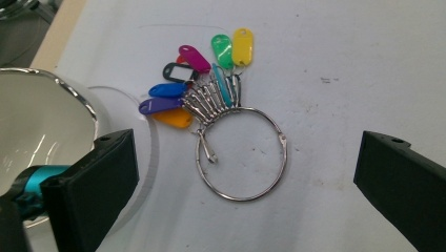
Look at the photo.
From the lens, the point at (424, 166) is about 6.3 centimeters away.
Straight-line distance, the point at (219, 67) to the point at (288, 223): 16.6 centimeters.
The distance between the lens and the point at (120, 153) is 7.6 centimeters.
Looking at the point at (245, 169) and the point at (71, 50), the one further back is the point at (71, 50).
